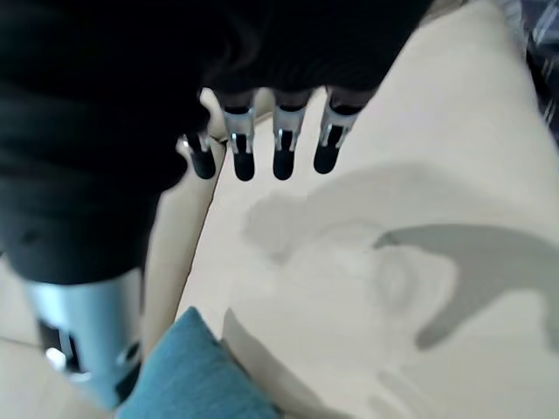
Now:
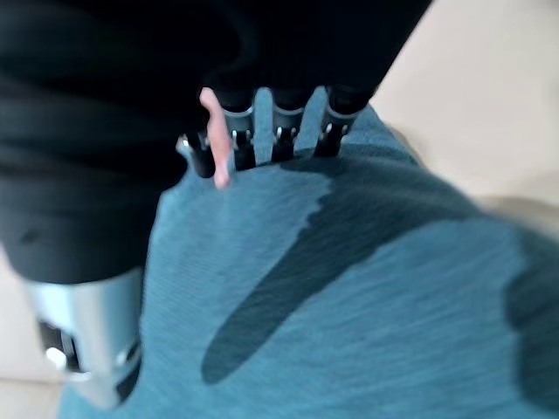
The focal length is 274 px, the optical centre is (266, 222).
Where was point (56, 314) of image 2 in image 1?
on the gripper
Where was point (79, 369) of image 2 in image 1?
on the gripper
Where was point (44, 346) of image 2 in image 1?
on the gripper
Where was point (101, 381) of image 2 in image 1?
on the gripper
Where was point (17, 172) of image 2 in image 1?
on the gripper
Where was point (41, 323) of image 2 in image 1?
on the gripper
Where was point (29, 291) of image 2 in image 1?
on the gripper
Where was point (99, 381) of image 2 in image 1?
on the gripper
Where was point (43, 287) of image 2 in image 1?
on the gripper
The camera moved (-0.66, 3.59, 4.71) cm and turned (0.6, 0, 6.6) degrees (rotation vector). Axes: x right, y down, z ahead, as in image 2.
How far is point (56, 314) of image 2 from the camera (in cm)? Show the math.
Match in image 1: it moves with the camera, so can't triangulate
Depth ~ 6.3 cm
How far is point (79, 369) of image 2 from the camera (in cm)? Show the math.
Match in image 1: it moves with the camera, so can't triangulate
Depth ~ 7.0 cm
